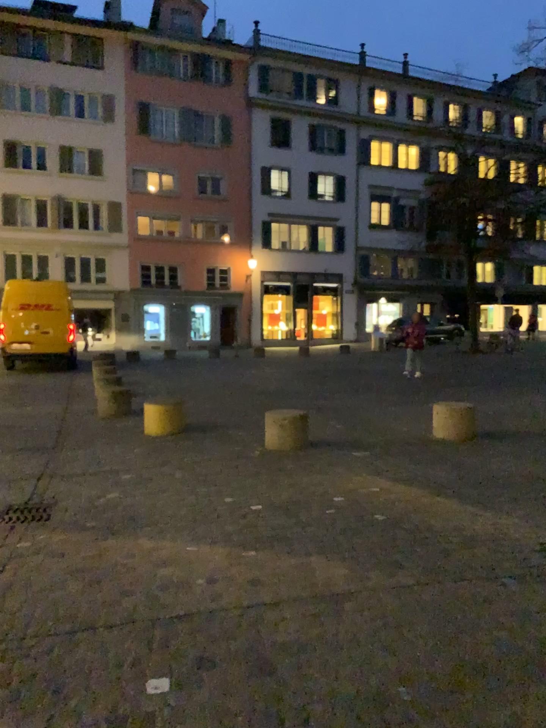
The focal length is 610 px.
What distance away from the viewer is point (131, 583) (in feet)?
10.6

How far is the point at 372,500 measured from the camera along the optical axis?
4648 millimetres

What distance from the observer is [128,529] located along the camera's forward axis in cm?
411

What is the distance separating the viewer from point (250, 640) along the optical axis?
8.57ft

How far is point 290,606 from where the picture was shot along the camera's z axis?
2.93 m

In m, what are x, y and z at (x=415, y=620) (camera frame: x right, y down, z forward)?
(0.66, 1.21, 2.78)

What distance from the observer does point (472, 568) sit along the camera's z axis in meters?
3.40

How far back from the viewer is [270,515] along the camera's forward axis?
433 centimetres

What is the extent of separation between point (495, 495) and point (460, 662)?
268 cm

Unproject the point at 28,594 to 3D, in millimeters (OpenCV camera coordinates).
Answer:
(-1261, 1234, 3143)

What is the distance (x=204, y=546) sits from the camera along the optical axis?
3.76 metres

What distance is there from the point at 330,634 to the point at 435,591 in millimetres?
719

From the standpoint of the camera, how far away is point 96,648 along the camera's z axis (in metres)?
2.57

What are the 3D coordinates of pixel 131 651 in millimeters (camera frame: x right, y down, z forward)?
(-590, 1235, 2539)
